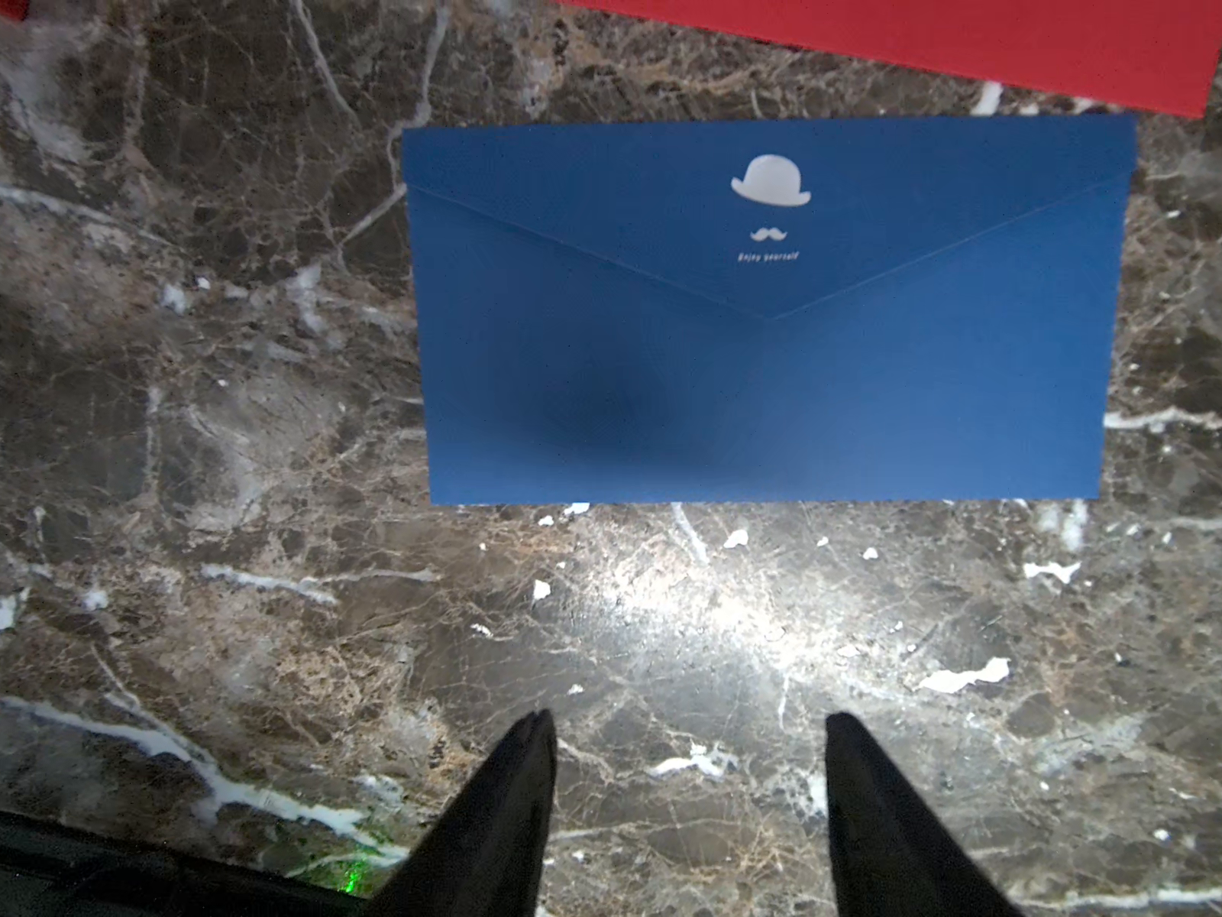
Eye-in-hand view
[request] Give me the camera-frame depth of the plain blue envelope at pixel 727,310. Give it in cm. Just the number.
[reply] 16.2
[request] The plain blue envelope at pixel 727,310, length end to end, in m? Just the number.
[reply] 0.219
